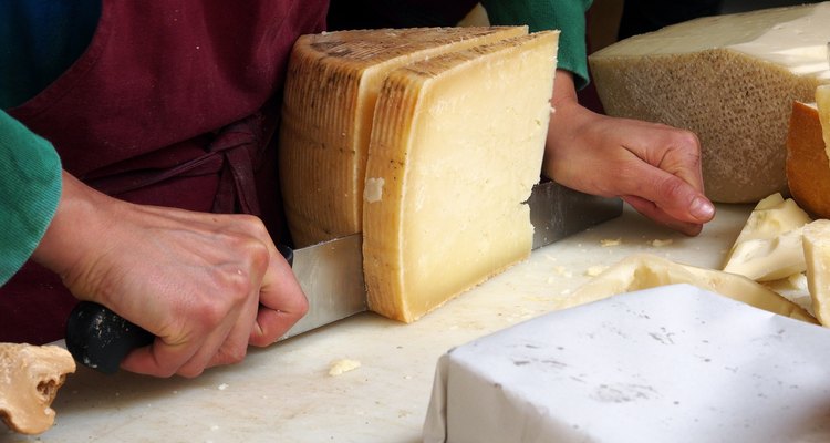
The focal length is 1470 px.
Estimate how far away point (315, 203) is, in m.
1.10
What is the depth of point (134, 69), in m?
1.01
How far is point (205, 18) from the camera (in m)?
1.05
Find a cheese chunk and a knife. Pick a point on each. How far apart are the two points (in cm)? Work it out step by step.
Cheese chunk: pixel (454, 171), depth ≈ 106.5 cm
Knife: pixel (328, 278), depth ≈ 104.8 cm
Offset across the image ≈ 11.9 cm
Depth offset = 106.5 − 104.8 = 1.7 cm
Distance = √(offset across the image² + depth offset²) = √(11.9² + 1.7²) = 12.0 cm
